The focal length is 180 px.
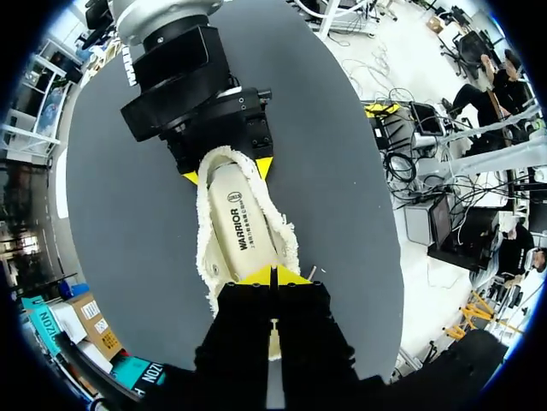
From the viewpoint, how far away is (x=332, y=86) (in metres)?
0.234

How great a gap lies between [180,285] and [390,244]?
0.333 meters

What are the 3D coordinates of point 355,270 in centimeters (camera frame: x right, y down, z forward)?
(12.0, 10.2, 23.6)

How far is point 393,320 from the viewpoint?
0.240 m

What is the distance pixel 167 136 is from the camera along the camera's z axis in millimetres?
168

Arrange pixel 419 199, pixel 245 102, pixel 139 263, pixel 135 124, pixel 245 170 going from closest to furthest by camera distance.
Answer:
pixel 135 124
pixel 245 102
pixel 245 170
pixel 139 263
pixel 419 199

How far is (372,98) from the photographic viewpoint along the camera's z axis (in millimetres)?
1018

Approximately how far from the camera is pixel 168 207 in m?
0.229

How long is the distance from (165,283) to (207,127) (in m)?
0.251

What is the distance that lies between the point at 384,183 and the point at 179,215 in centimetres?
30.4

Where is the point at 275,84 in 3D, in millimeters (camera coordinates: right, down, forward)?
(1, -176, 231)

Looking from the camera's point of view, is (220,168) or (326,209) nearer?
(220,168)

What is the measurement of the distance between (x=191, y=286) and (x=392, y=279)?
0.325 metres

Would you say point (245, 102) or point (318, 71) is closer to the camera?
point (245, 102)

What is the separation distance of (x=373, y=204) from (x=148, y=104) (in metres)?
0.279

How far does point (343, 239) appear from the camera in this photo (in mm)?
235

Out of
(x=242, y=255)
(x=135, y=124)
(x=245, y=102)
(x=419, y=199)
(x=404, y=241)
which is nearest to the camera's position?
(x=135, y=124)

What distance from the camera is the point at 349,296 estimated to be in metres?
0.236

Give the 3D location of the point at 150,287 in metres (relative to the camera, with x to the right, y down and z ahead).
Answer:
(-0.213, 0.147, 0.229)

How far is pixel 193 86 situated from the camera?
8.4cm

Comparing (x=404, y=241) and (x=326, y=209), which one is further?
(x=404, y=241)

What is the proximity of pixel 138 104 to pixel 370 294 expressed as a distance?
36.0 cm

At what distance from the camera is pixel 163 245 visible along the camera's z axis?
9.03 inches
